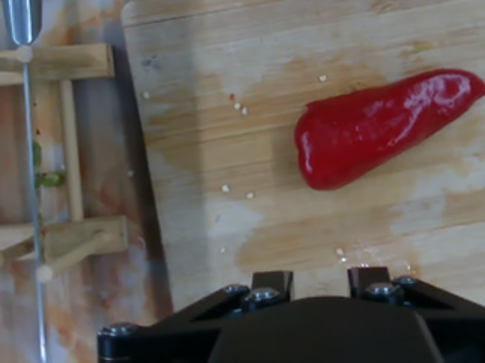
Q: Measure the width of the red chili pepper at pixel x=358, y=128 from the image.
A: 4.4 centimeters.
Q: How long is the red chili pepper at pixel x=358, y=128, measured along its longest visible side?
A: 11.3 centimeters.
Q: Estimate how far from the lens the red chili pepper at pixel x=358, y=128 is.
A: 41.3 centimeters.
